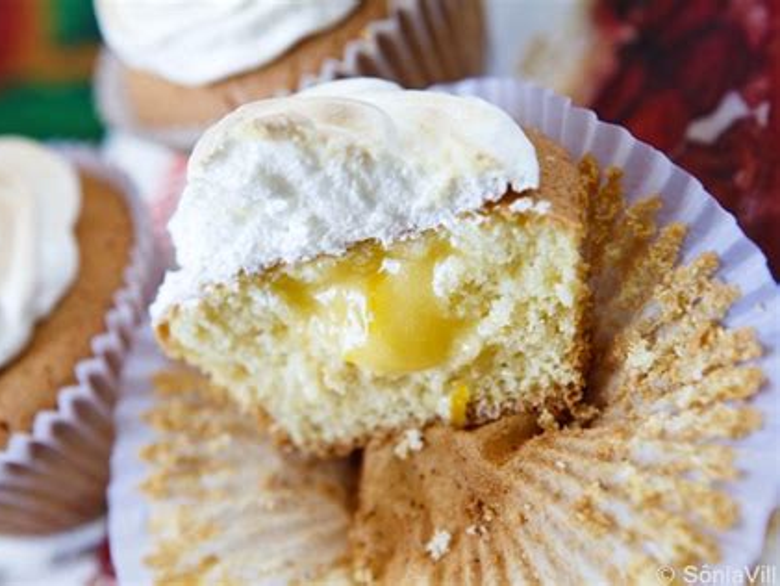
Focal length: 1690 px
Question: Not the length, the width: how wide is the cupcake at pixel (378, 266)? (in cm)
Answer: About 6.0 centimeters.

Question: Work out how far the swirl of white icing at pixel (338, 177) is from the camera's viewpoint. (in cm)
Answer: Around 24.0 centimeters.

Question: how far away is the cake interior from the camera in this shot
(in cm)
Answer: 25.0 centimeters or so.

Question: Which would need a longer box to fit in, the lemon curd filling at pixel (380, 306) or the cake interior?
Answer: The cake interior, at its longest.

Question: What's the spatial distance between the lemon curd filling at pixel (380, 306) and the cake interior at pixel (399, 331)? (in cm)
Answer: About 0.5 centimeters, straight-line.

